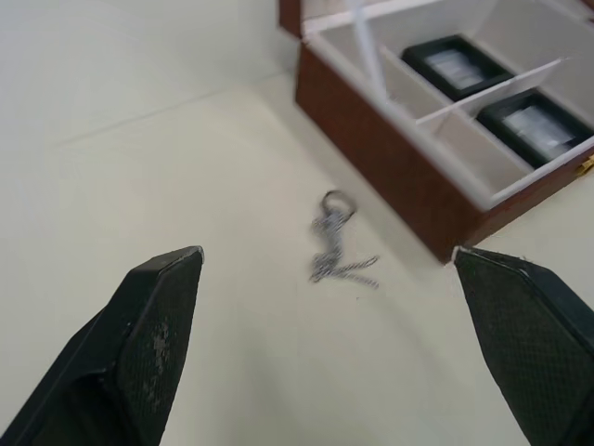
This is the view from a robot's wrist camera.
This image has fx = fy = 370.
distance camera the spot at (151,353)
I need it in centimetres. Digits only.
6.6
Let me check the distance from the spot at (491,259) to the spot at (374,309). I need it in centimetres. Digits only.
12.2
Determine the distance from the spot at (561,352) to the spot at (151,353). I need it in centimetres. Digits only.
7.2
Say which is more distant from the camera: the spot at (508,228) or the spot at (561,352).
spot at (508,228)
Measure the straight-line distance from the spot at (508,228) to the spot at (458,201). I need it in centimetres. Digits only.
7.8
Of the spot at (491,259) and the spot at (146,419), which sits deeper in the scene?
spot at (491,259)
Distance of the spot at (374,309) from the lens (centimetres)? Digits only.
20.1
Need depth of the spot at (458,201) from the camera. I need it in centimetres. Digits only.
19.0
